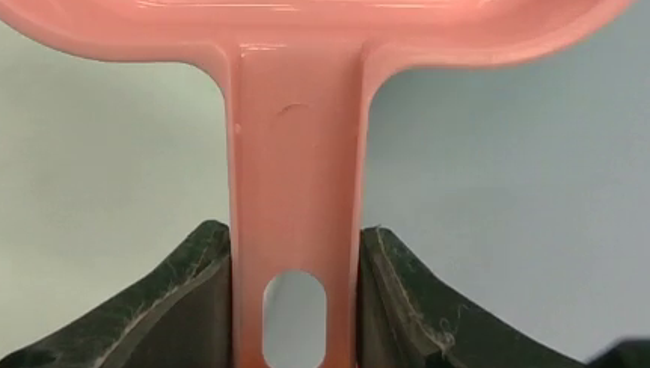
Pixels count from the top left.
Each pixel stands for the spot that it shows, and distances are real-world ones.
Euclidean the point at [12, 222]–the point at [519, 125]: 13.8 in
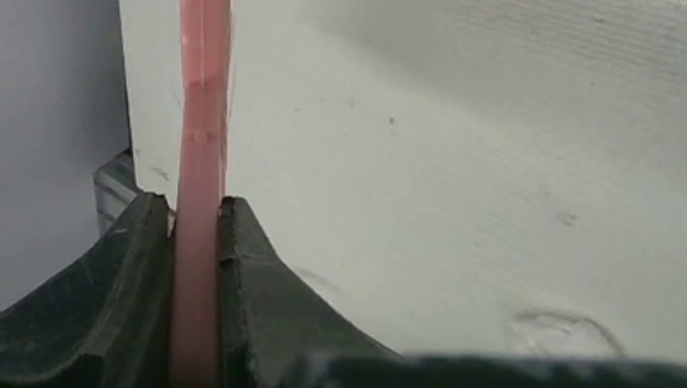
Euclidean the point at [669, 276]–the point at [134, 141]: 13.5 in
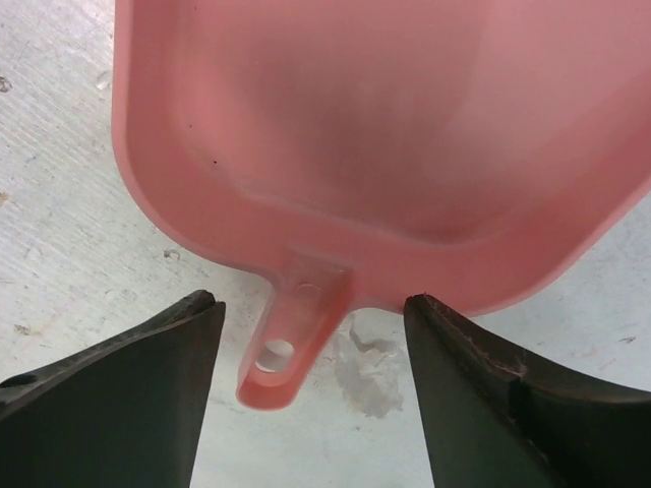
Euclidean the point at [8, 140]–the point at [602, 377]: 10.9 in
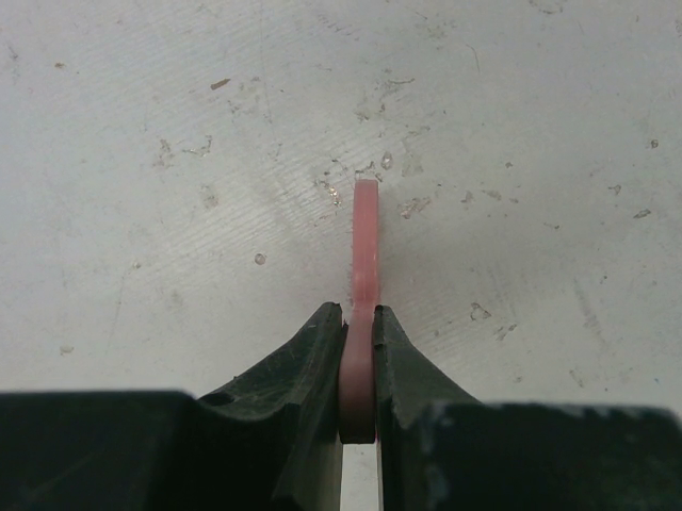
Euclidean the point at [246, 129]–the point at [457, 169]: 5.2 in
